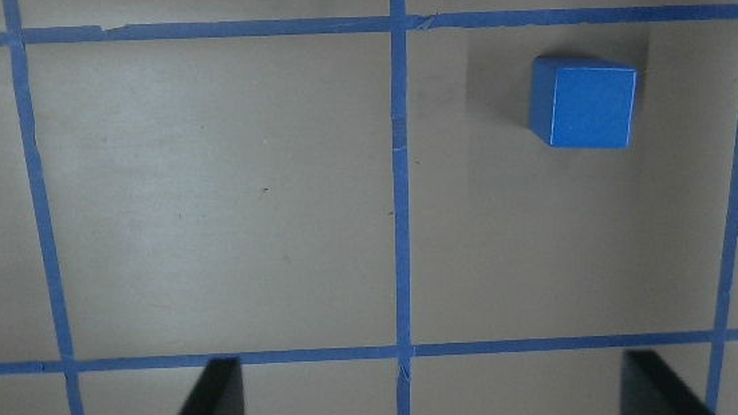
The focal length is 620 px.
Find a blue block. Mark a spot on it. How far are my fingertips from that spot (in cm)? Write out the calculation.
Where the fingertips would meet: pixel (427, 367), depth ≈ 16.0 cm
Blue block: pixel (583, 97), depth ≈ 36.8 cm
Ahead = object depth - fingertip depth = 36.8 - 16.0 = 20.8 cm
Right of the fingertips ≈ 10.7 cm
Down from the fingertips ≈ -8.5 cm
Straight-line distance = sqrt(ahead^2 + right^2 + down^2) = sqrt(20.8^2 + 10.7^2 + (-8.5)^2) = 24.9 cm
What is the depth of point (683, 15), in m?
0.409
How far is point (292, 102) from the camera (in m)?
0.413
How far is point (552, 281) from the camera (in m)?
0.451
